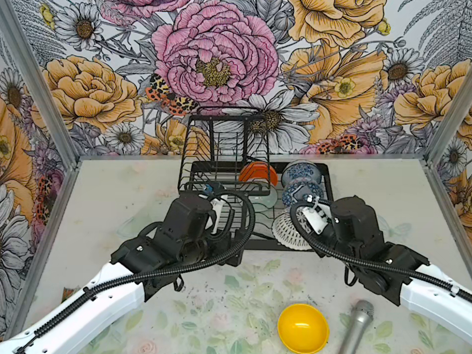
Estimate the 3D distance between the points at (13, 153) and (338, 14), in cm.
88.2
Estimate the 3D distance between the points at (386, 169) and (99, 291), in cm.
102.1
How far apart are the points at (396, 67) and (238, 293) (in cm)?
74.3
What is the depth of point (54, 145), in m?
1.18
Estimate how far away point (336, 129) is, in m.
1.20
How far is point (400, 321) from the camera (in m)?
0.90
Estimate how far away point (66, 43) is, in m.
0.97
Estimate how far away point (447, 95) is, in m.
1.10
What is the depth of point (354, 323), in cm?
86.0
